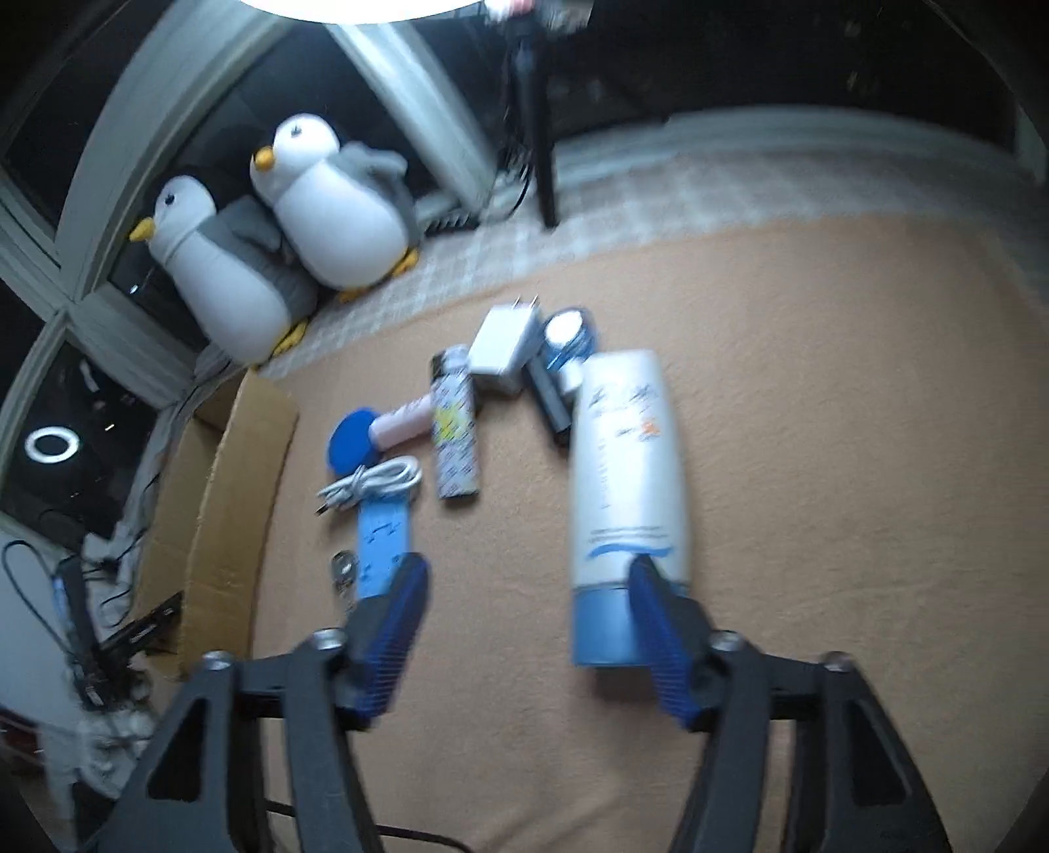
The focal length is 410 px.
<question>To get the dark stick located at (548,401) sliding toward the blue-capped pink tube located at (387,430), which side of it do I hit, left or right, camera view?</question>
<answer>right</answer>
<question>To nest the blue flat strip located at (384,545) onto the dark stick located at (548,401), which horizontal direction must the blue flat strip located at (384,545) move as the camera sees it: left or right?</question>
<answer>right</answer>
